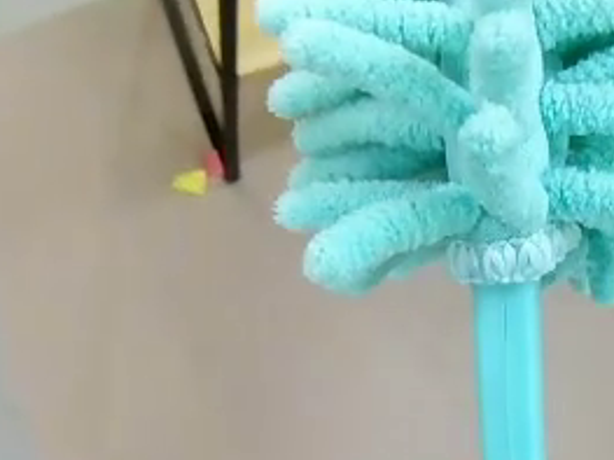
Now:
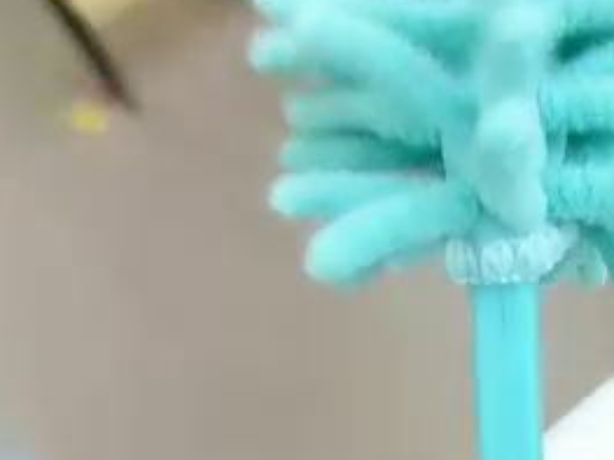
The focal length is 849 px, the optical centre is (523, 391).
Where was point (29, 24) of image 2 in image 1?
[152, 75]
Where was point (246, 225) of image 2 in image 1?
[321, 326]
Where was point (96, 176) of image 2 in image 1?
[186, 240]
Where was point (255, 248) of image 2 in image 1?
[326, 351]
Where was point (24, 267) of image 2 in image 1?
[92, 308]
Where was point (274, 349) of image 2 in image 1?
[323, 452]
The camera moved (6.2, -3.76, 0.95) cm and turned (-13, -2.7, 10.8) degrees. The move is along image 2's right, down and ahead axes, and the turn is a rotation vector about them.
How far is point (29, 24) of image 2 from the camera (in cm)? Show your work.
In image 1: (152, 75)
Lens distortion: too large to triangulate
Depth by eye ≈ 53.3 cm
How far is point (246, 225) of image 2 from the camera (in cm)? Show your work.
In image 1: (321, 326)
Lens distortion: too large to triangulate
Depth by eye ≈ 58.5 cm
